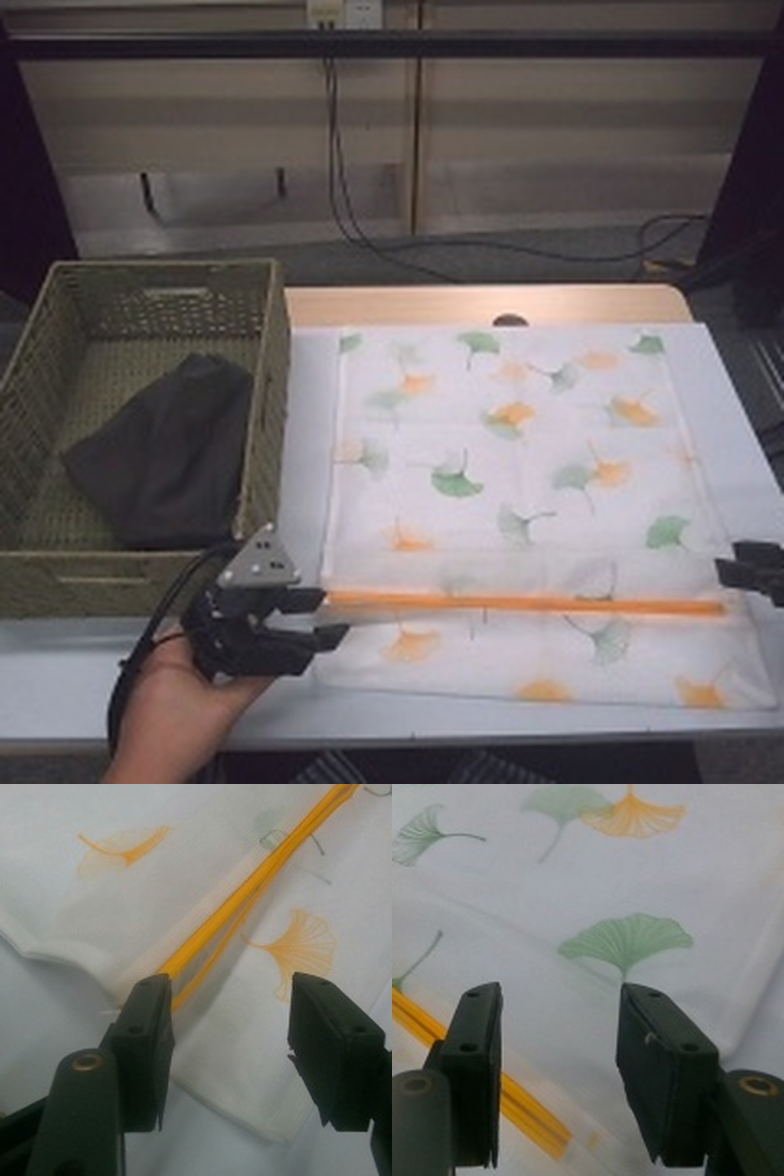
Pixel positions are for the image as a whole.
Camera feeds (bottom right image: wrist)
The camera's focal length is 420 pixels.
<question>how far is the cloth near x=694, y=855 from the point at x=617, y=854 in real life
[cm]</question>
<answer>3.6</answer>
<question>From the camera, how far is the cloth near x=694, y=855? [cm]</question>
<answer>21.1</answer>
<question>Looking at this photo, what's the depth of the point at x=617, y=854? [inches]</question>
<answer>8.5</answer>
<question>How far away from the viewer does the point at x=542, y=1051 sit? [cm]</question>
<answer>16.6</answer>
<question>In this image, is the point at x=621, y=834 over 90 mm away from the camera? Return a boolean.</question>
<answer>true</answer>
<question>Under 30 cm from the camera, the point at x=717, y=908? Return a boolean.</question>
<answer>true</answer>
